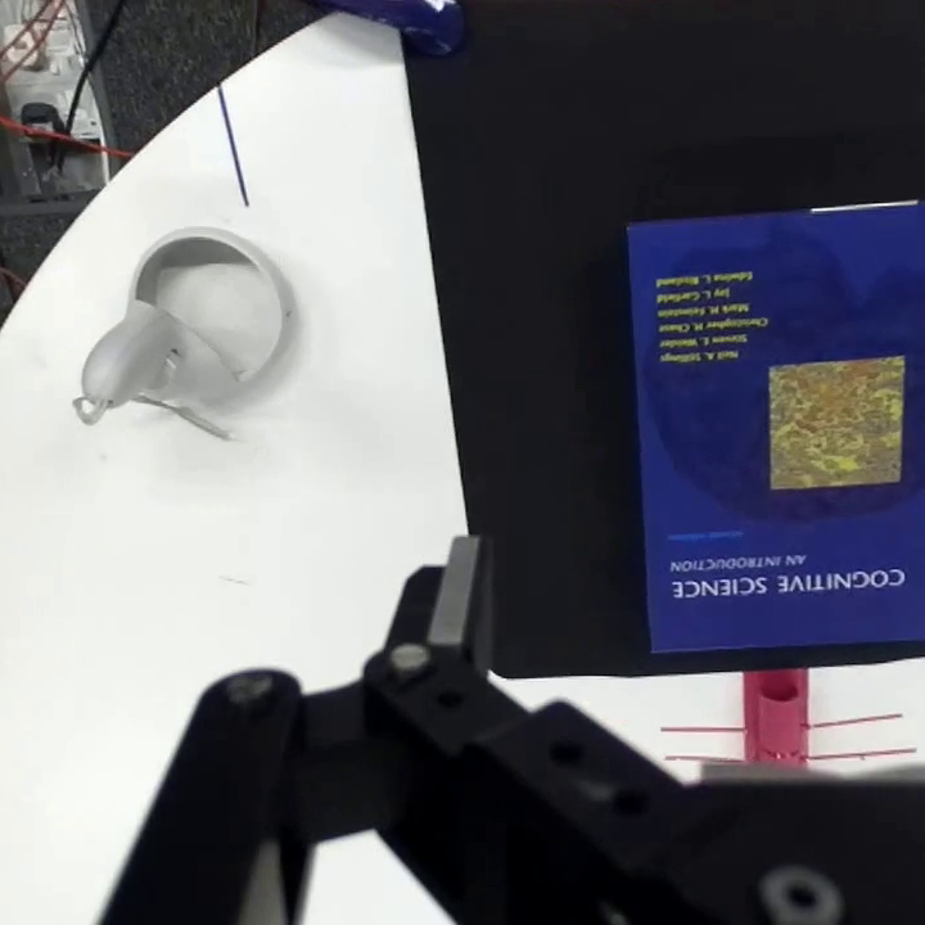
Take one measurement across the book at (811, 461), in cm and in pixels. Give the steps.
Real size ≈ 25.8 cm
Edges: (799, 212), (821, 644)
Size in the image = √((821 - 799)² + (644 - 212)²) = 433 px
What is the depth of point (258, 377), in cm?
54.1
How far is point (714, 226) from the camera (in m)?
0.467
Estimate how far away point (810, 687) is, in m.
0.599
